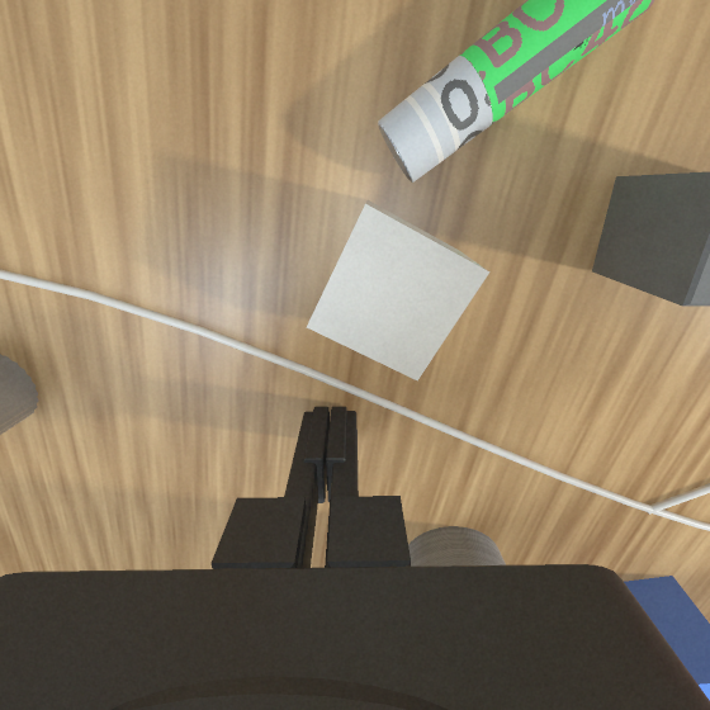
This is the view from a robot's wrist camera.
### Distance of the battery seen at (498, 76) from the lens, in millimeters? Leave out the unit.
87

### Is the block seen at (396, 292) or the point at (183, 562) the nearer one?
block seen at (396, 292)

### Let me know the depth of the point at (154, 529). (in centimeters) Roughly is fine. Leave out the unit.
18

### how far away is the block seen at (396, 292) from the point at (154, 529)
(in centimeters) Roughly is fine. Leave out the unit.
18

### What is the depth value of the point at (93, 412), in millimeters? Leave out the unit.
155

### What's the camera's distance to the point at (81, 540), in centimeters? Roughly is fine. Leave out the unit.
19

